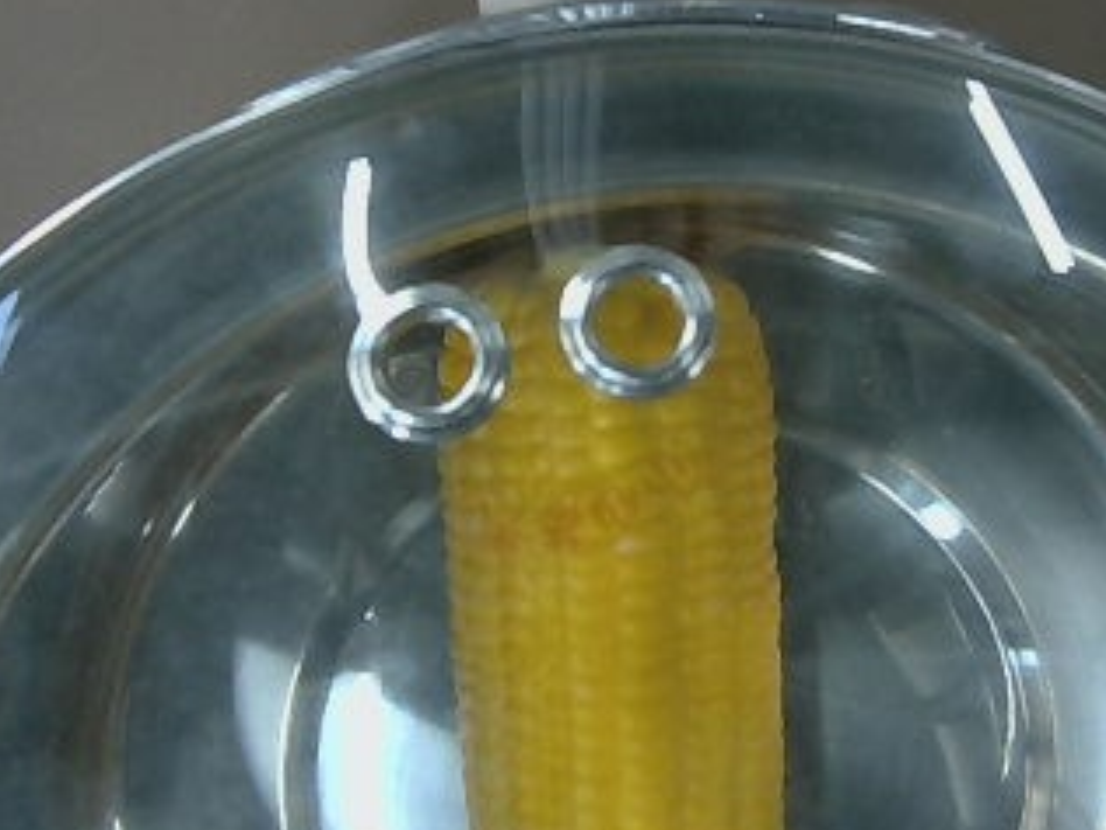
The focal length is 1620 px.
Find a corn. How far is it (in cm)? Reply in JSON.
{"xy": [614, 600], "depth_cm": 23.2}
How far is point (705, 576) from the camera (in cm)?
23.6
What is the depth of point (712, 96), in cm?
18.9
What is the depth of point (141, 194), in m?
0.18
